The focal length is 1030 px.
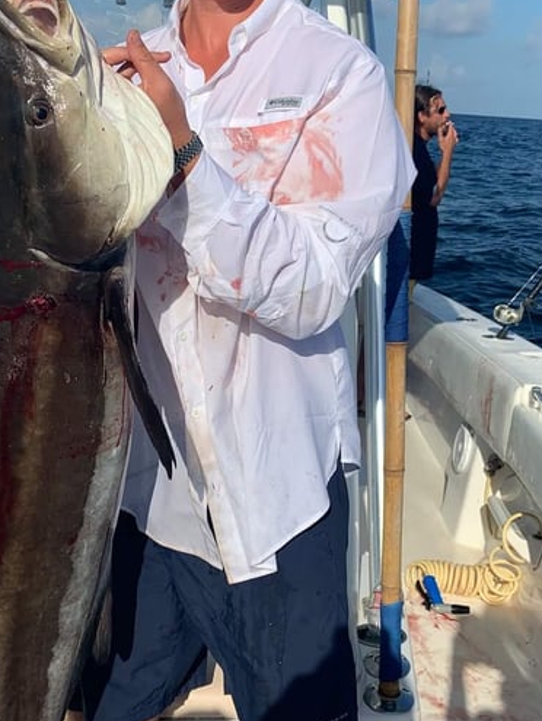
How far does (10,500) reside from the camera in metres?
1.87

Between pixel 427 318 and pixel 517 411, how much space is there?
7.60 feet

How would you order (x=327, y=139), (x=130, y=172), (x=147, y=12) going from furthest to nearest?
(x=147, y=12)
(x=327, y=139)
(x=130, y=172)

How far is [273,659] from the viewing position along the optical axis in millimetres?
2187

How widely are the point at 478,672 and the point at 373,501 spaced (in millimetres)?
1325

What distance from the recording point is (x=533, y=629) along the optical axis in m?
4.31

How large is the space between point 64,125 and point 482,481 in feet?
13.5

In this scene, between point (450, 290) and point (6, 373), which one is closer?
point (6, 373)

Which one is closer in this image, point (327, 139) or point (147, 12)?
point (327, 139)

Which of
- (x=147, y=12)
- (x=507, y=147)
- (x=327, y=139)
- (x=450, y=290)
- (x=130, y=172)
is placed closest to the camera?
(x=130, y=172)

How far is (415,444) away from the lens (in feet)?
21.4

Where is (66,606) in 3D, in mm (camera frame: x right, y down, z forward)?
(-386, 465, 1944)

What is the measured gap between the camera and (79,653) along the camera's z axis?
1999mm

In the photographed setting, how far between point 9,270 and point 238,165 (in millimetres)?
528

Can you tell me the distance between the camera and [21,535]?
74.2 inches

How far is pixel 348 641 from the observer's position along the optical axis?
2244mm

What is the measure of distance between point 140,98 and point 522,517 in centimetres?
356

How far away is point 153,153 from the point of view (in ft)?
5.48

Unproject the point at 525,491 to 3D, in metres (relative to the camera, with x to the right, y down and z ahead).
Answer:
(1.20, 0.62, 4.80)

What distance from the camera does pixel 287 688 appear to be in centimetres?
219

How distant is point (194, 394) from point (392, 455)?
2.81 ft

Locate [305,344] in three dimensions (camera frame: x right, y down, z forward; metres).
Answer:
(0.07, -0.03, 2.16)
